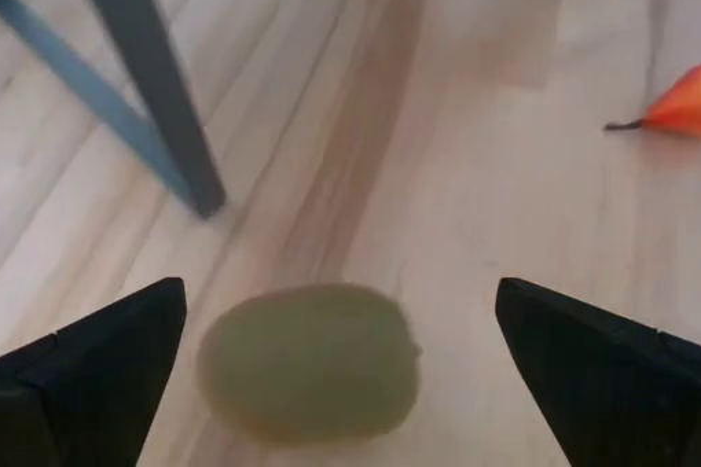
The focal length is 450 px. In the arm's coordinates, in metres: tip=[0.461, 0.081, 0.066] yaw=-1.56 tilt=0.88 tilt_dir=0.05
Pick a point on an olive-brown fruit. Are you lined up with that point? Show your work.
Olive-brown fruit: pixel (308, 355)
Going straight down, the gripper lands at: (341, 366)
Error right in the picture ≈ -0.012 m
Error up in the picture ≈ 0.005 m
Picture right, in the arm's axes = (cos(yaw), sin(yaw)) = (cos(-1.56), sin(-1.56)) = (0.011, -1.000)
Picture up, in the arm's axes = (-sin(yaw), cos(yaw)) = (1.000, 0.011)
Move = error right × picture right + error up × picture up = -0.012 × (0.011, -1.000) + 0.005 × (1.000, 0.011) = (0.005, 0.012) m
Target = tip + move = (0.461, 0.081) + (0.005, 0.012) = (0.466, 0.093) m
Length of the move = √(0.005² + 0.012²) = 0.013 m
Lined up (within 0.02 m)? 0.013 < 0.02, so yes
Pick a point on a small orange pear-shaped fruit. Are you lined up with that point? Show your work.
Small orange pear-shaped fruit: pixel (696, 111)
Going straight down, the gripper lands at: (341, 366)
Error right in the picture ≈ 0.160 m
Error up in the picture ≈ 0.102 m
Picture right, in the arm's axes = (cos(yaw), sin(yaw)) = (cos(-1.56), sin(-1.56)) = (0.011, -1.000)
Picture up, in the arm's axes = (-sin(yaw), cos(yaw)) = (1.000, 0.011)
Move = error right × picture right + error up × picture up = 0.160 × (0.011, -1.000) + 0.102 × (1.000, 0.011) = (0.104, -0.159) m
Target = tip + move = (0.461, 0.081) + (0.104, -0.159) = (0.565, -0.078) m
Length of the move = √(0.104² + (-0.159)²) = 0.190 m
Lined up (within 0.02 m)? 0.190 ≥ 0.02, so no
